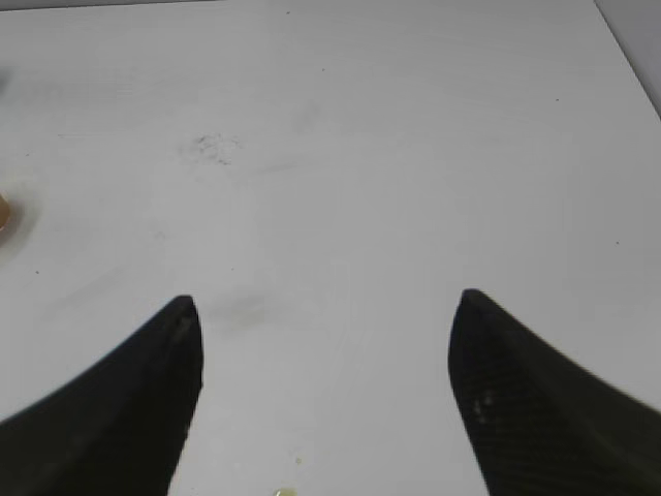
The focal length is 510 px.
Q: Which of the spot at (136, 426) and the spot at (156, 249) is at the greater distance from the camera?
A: the spot at (156, 249)
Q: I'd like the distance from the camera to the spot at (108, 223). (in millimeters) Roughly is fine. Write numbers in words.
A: four hundred thirty-five millimetres
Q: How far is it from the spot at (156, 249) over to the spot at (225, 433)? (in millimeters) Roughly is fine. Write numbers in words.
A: one hundred sixty-four millimetres
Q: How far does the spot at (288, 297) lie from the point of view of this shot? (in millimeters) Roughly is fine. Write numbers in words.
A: three hundred eighty-three millimetres
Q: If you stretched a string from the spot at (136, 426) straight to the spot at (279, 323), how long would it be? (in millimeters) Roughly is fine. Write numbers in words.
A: two hundred ninety-one millimetres
